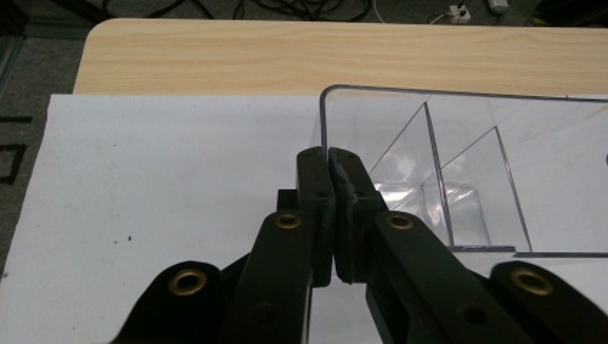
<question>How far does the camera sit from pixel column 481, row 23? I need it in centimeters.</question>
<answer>114.4 centimeters.</answer>
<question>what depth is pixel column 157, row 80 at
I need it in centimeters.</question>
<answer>24.8 centimeters.</answer>
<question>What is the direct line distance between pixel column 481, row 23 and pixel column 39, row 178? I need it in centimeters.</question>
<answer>137.4 centimeters.</answer>
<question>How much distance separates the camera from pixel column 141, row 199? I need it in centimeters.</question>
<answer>19.2 centimeters.</answer>
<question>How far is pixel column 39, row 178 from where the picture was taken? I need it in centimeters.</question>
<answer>19.0 centimeters.</answer>
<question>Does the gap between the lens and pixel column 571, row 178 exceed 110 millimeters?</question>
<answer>Yes.</answer>
